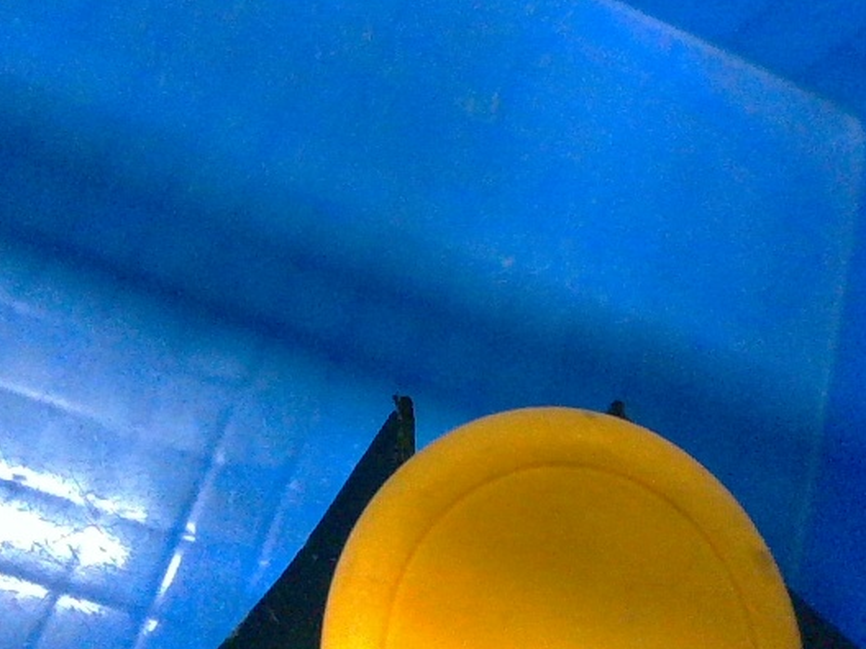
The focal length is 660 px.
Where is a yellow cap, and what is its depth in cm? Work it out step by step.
Pixel: (558, 541)
Endpoints: (350, 535), (760, 535)
Apparent size = 760 - 350 = 410 px
Real size ≈ 4.2 cm
Depth = focal length × real size / apparent size = 660 × 4.2 / 410 = 6.8 cm
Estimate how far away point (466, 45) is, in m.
0.222
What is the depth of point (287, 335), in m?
0.195
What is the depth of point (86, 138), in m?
0.195
